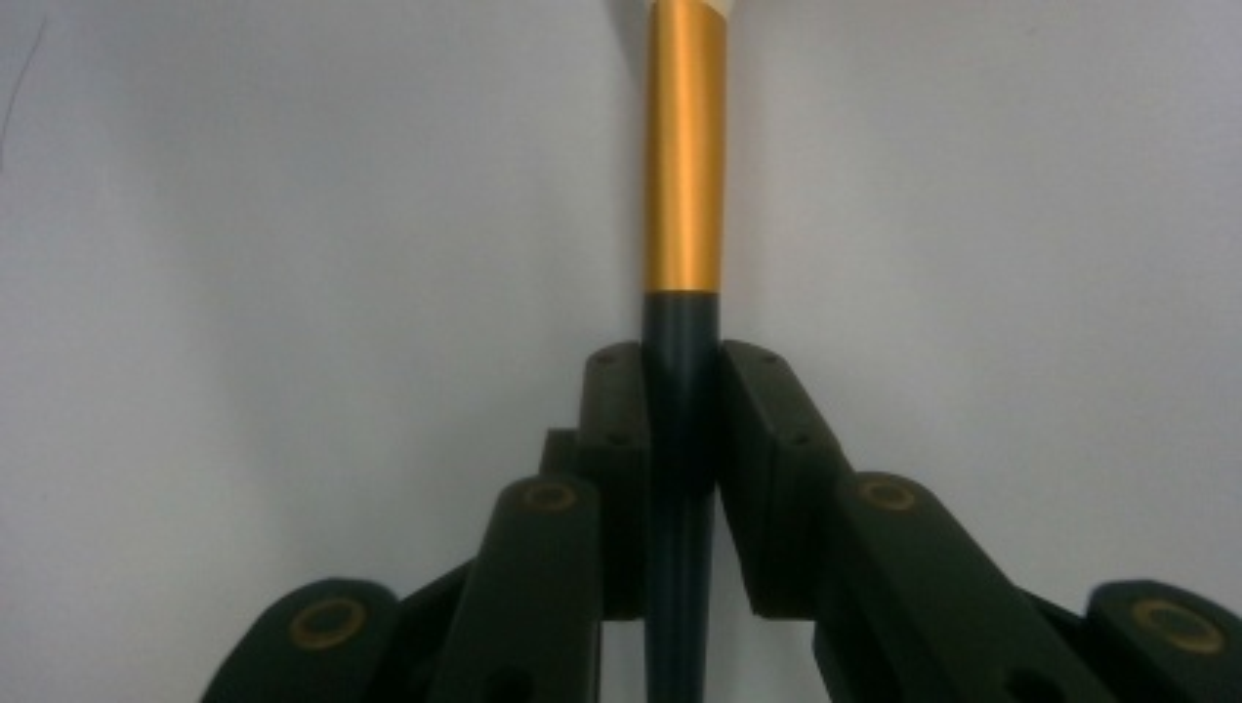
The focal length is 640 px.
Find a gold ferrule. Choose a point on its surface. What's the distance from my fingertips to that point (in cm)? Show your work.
Where the fingertips would meet: pixel (670, 388), depth ≈ 11.2 cm
Gold ferrule: pixel (689, 162), depth ≈ 8.7 cm
Ahead = object depth - fingertip depth = 8.7 - 11.2 = -2.5 cm
Right of the fingertips ≈ 0.1 cm
Down from the fingertips ≈ -3.2 cm
Distance = √(ahead² + right² + down²) = √((-2.5)² + 0.1² + (-3.2)²) = 4.1 cm
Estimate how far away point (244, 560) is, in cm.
11.8
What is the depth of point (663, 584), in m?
0.088
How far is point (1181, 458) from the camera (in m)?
0.115
